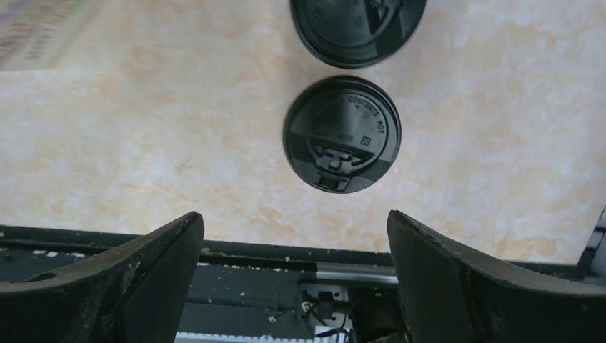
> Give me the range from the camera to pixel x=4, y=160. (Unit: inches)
13.5 inches
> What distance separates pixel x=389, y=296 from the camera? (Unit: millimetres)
381 millimetres
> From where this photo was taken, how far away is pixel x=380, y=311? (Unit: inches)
13.8 inches
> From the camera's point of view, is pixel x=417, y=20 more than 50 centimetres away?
nope
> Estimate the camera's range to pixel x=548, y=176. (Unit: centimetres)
34.0 centimetres
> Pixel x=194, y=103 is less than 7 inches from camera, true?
nope
